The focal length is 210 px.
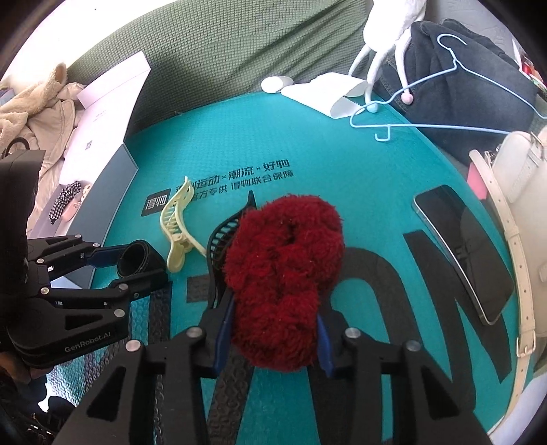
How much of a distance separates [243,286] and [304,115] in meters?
0.30

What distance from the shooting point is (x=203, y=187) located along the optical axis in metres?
0.23

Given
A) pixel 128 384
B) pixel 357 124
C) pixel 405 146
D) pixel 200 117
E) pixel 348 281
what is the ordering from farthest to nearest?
pixel 200 117 > pixel 357 124 > pixel 405 146 > pixel 348 281 > pixel 128 384

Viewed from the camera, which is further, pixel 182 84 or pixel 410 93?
pixel 182 84

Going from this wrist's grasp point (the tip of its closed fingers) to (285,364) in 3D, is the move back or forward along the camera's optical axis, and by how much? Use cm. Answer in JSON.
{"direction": "back", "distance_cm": 3.7}

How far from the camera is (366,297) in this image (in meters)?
0.14

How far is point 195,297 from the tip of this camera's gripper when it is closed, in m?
0.07

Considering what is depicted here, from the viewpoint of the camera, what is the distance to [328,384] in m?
0.11

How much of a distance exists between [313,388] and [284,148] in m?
0.25

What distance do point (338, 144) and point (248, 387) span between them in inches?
10.62

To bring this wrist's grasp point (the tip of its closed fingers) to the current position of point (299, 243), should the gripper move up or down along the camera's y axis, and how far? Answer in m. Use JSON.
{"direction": "up", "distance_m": 0.033}

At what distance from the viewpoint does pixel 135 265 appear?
170 millimetres

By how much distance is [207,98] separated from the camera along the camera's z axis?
17.42 inches

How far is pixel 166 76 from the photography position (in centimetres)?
35.9

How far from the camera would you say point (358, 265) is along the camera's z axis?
0.15 m

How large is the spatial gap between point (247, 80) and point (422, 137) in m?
0.43

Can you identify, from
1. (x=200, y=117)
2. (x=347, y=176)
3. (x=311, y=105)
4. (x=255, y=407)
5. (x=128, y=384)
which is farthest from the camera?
(x=200, y=117)

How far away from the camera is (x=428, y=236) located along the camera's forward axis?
0.494 feet

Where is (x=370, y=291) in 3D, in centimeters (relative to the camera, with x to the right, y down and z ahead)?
(7.2, 4.0, 13.7)

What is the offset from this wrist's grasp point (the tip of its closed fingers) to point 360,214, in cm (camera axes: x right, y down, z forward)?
(7.8, -5.6, 4.6)

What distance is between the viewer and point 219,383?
0.12 meters

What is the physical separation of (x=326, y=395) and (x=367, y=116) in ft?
1.20

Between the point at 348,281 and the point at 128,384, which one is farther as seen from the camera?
the point at 348,281

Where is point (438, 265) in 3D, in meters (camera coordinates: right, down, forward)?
(0.140, 0.024, 0.134)

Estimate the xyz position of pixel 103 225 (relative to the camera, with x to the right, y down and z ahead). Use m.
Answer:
(-0.222, -0.014, 0.210)

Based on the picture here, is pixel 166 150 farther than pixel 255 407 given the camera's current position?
Yes

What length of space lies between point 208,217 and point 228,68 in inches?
17.17
